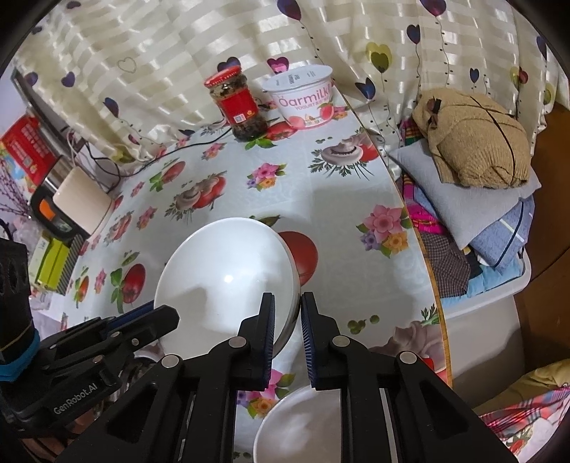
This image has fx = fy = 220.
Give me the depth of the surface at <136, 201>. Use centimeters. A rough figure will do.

42

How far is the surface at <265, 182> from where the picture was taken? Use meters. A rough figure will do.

0.28

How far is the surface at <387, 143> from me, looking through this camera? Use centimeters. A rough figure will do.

44

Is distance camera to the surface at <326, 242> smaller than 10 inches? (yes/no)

yes

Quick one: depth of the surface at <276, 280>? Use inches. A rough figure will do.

6

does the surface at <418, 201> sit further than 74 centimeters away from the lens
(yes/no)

no

